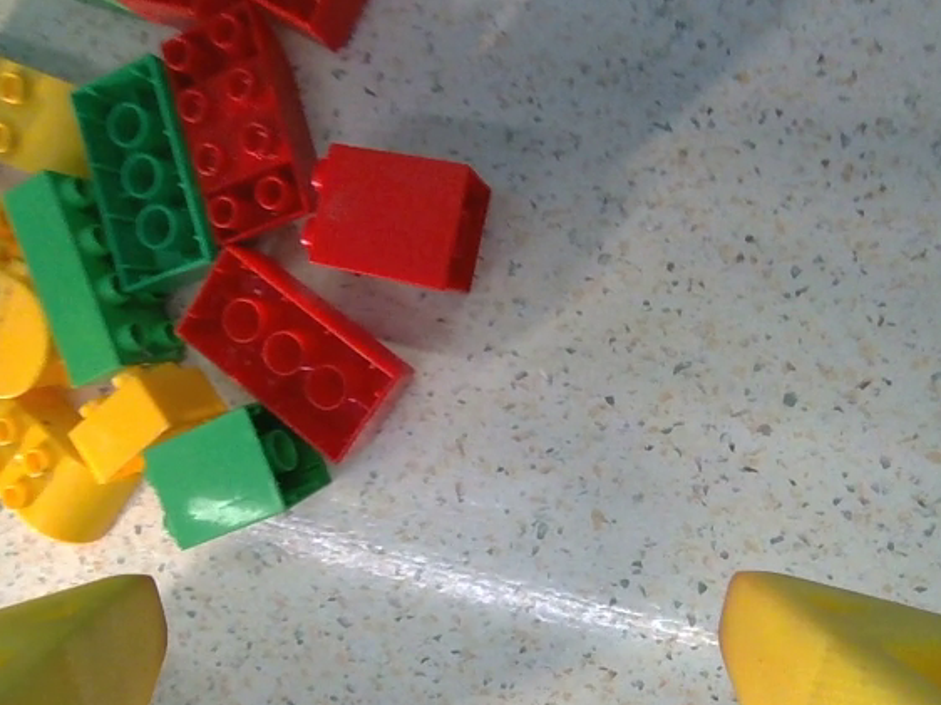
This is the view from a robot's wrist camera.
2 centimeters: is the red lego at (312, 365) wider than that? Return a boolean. True
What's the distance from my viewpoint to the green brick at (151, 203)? 19.7 centimeters.
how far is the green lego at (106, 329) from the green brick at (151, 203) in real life 4.0 centimeters.
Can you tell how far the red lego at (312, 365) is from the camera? 18.6 centimeters.
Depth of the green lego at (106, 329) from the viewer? 19.1 centimeters.
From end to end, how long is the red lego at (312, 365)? 6.5 centimeters.
